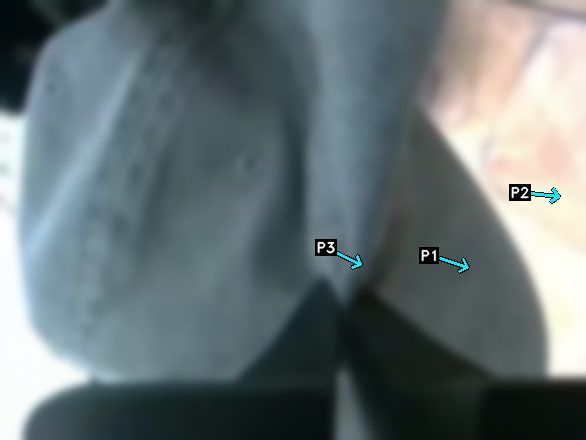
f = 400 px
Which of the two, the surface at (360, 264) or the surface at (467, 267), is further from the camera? the surface at (467, 267)
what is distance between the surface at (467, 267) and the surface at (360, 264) 4.4 cm
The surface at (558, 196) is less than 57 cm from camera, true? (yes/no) yes
